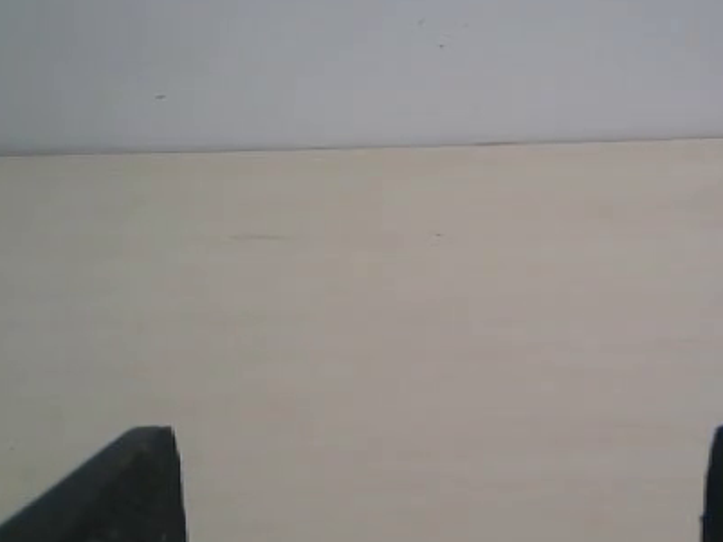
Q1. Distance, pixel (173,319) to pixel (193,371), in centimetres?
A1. 4.7 cm.

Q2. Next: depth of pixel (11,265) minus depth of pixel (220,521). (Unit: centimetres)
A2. 16.8 cm.

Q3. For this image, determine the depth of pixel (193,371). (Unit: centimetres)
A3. 45.3 cm.

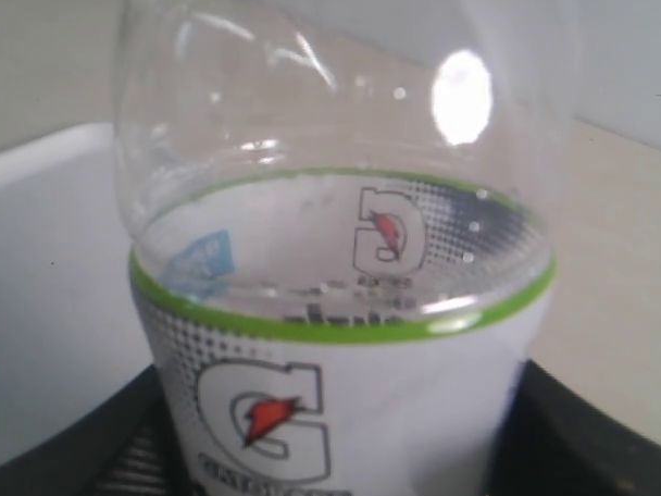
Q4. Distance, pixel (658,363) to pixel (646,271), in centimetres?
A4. 7.7 cm.

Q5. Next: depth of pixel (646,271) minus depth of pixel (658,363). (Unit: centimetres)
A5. 5.4 cm.

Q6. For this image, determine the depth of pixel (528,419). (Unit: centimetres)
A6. 8.5 cm.

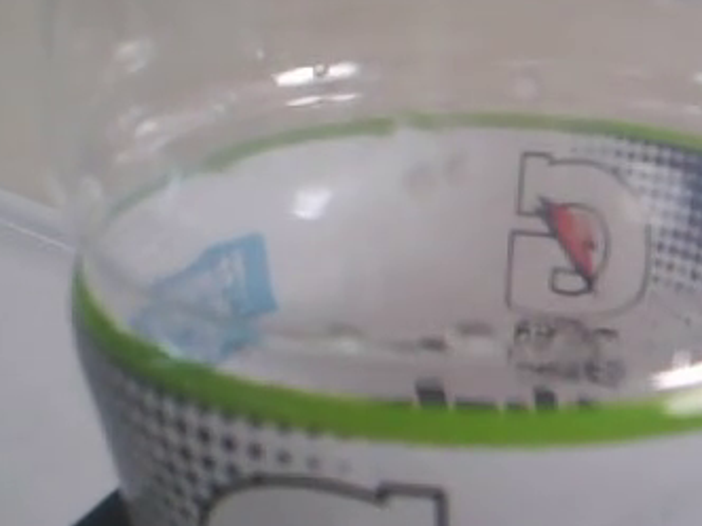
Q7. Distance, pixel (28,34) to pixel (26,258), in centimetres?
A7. 16.7 cm.

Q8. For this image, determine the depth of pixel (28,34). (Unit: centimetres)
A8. 49.0 cm.

